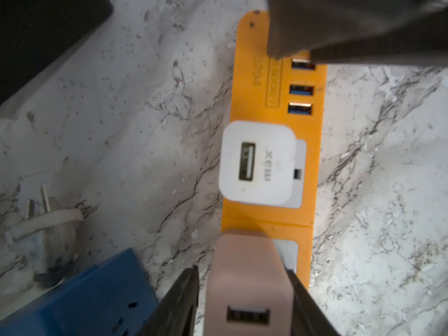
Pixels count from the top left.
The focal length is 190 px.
The white plug @ (x=256, y=163) and point (x=293, y=235): how much farther off is the second one (centimeters)? Answer in a sentence. Answer: Point (x=293, y=235) is farther from the camera than the white plug @ (x=256, y=163) by 3.1 cm.
How much distance separates the camera from point (x=123, y=184) (centimeters)? Answer in a sentence. Answer: The distance from the camera to point (x=123, y=184) is 13.8 cm.
Work out how far the white plug @ (x=256, y=163) is from point (x=38, y=280). Answer in centimeters. Answer in a sentence. Answer: Taking depth into account, the white plug @ (x=256, y=163) and point (x=38, y=280) are 14.3 cm apart.
Distance from camera to point (x=123, y=268): does it exceed 20 cm? Answer: no
Compute the depth of point (x=189, y=136) in camera coordinates. Answer in centimeters. Answer in a sentence. Answer: Judging by eye, point (x=189, y=136) is 13.4 cm from the camera.
